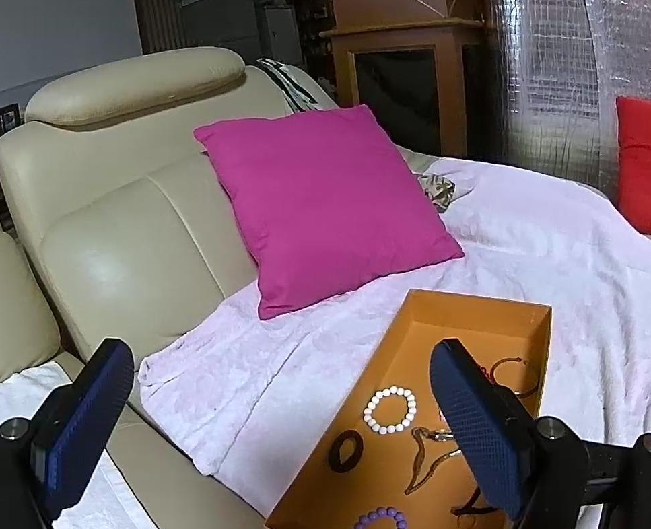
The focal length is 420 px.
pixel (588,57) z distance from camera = 35.7 inches.
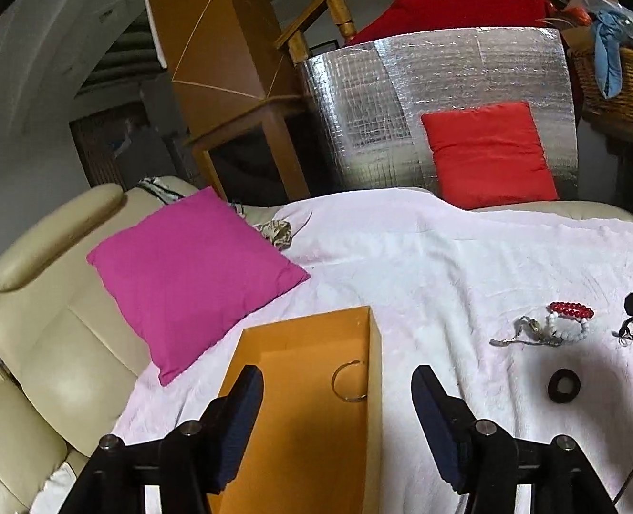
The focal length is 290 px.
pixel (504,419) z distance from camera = 8.9 inches.
